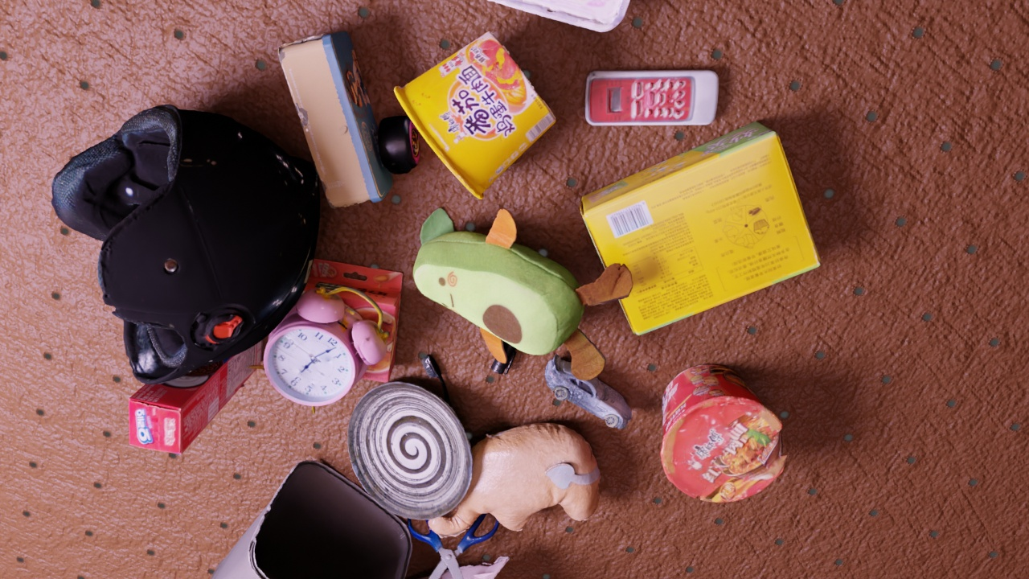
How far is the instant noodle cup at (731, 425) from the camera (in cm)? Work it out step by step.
Edges: (720, 365), (720, 503)
True size ~ 16.1 cm
Apparent size = 503 - 365 = 138 px
Focal length ~ 740 px
Depth = focal length * true size / apparent size = 740 * 16.1 / 138 = 86.3 cm
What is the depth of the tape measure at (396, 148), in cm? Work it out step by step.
Edges: (398, 115), (398, 174)
True size ~ 6.2 cm
Apparent size = 174 - 115 = 59 px
Depth = focal length * true size / apparent size = 740 * 6.2 / 59 = 77.8 cm
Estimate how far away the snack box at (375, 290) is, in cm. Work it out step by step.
Edges: (362, 266), (362, 379)
True size ~ 13.3 cm
Apparent size = 379 - 266 = 113 px
Depth = focal length * true size / apparent size = 740 * 13.3 / 113 = 87.1 cm
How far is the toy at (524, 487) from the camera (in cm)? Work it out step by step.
Edges: (427, 523), (599, 496)
True size ~ 21.7 cm
Apparent size = sqrt((599 - 427)**2 + (523 - 496)**2) = 174 px
Depth = focal length * true size / apparent size = 740 * 21.7 / 174 = 92.3 cm
